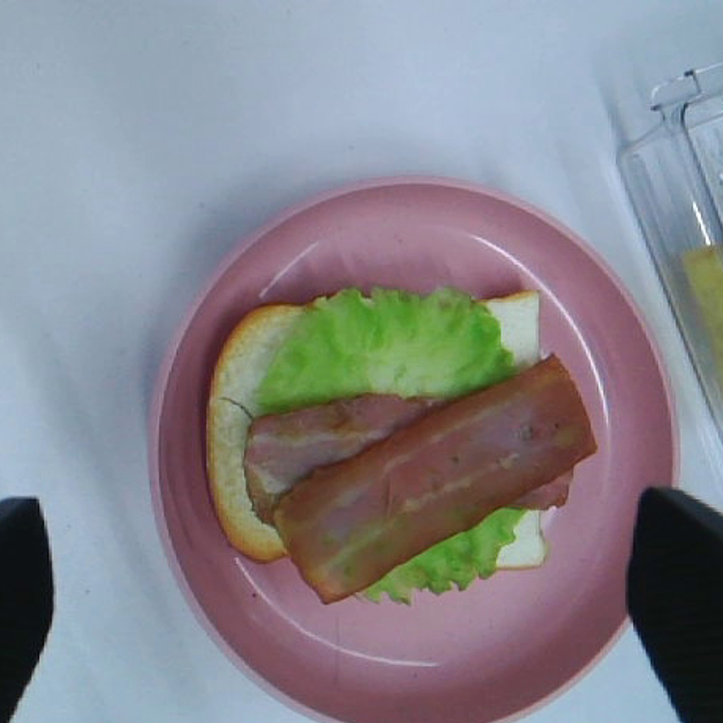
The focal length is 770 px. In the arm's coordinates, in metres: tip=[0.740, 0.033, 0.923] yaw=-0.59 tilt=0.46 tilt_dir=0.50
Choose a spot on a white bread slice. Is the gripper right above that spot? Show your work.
White bread slice: pixel (235, 410)
Where the gripper would land: (227, 448)
Error right in the picture: about 0.003 m
Error up in the picture: about 0.014 m
Picture right, in the arm's axes = (cos(yaw), sin(yaw)) = (cos(-0.59), sin(-0.59)) = (0.831, -0.556)
Picture up, in the arm's axes = (-sin(yaw), cos(yaw)) = (0.556, 0.831)
Move = error right * picture right + error up * picture up = 0.003 * (0.831, -0.556) + 0.014 * (0.556, 0.831) = (0.010, 0.010) m
Target = tip + move = (0.740, 0.033) + (0.010, 0.010) = (0.750, 0.043) m
Distance to move = sqrt(0.010^2 + 0.010^2) = 0.014 m
Lined up (within 0.02 m)? 0.014 < 0.02, so yes
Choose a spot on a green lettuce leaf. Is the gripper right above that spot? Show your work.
Green lettuce leaf: pixel (375, 337)
Where the gripper would land: (227, 448)
Error right in the picture: about 0.054 m
Error up in the picture: about 0.041 m
Picture right, in the arm's axes = (cos(yaw), sin(yaw)) = (cos(-0.59), sin(-0.59)) = (0.831, -0.556)
Picture up, in the arm's axes = (-sin(yaw), cos(yaw)) = (0.556, 0.831)
Move = error right * picture right + error up * picture up = 0.054 * (0.831, -0.556) + 0.041 * (0.556, 0.831) = (0.068, 0.004) m
Target = tip + move = (0.740, 0.033) + (0.068, 0.004) = (0.808, 0.037) m
Distance to move = sqrt(0.068^2 + 0.004^2) = 0.068 m
Lined up (within 0.02 m)? 0.068 >= 0.02, so no
